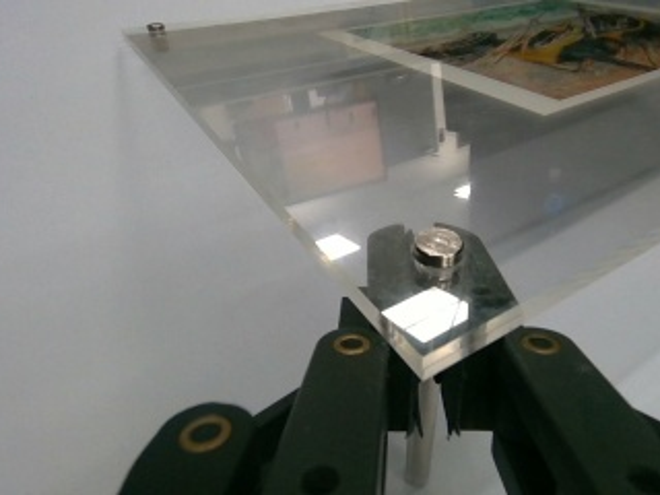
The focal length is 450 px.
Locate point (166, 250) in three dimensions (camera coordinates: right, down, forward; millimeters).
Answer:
(-53, 1, 151)

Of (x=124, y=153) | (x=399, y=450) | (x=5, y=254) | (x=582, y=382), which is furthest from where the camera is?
(x=124, y=153)

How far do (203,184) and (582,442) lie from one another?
15.3cm

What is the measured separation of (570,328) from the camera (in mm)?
136

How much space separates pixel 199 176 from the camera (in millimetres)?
176

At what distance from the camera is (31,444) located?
0.364 feet

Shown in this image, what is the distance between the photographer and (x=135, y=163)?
179 millimetres

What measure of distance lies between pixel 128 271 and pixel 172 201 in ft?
0.107

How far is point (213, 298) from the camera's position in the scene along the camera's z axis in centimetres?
14.0

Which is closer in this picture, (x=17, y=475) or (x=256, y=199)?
(x=17, y=475)

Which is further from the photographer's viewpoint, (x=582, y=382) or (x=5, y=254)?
(x=5, y=254)

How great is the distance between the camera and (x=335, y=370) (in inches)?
2.60

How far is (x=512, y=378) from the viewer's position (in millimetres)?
65

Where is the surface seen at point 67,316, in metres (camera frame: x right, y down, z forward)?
(-0.075, 0.020, 0.134)

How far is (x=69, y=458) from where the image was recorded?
0.357ft

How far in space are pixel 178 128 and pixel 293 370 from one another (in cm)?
12.3
